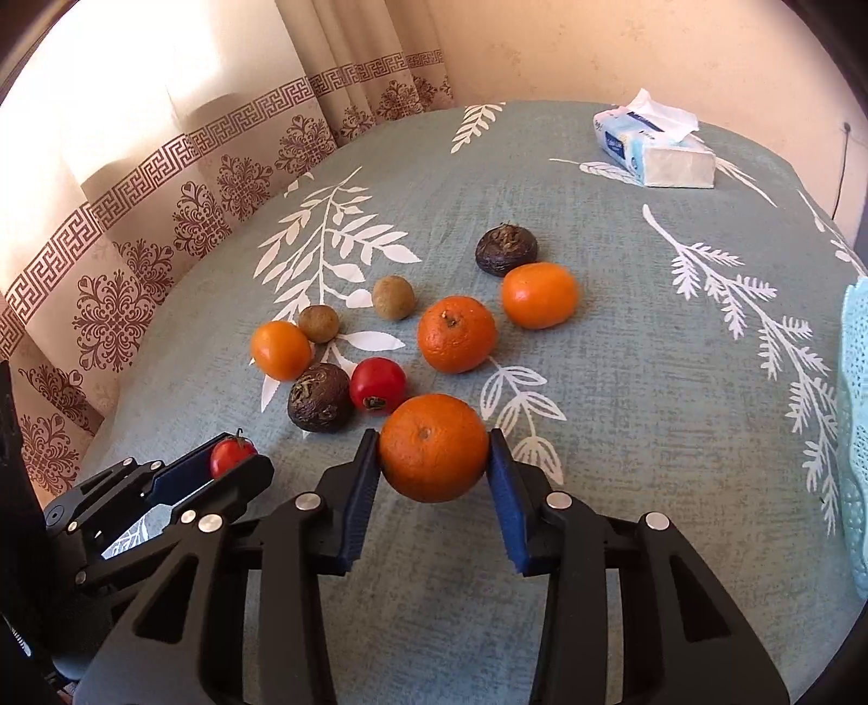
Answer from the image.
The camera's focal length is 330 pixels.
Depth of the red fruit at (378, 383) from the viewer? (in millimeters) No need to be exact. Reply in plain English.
The camera depth at the red fruit at (378, 383) is 155 millimetres.

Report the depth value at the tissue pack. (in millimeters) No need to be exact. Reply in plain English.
Seen from the camera, the tissue pack lies at a depth of 206 millimetres.

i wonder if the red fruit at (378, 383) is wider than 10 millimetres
Yep

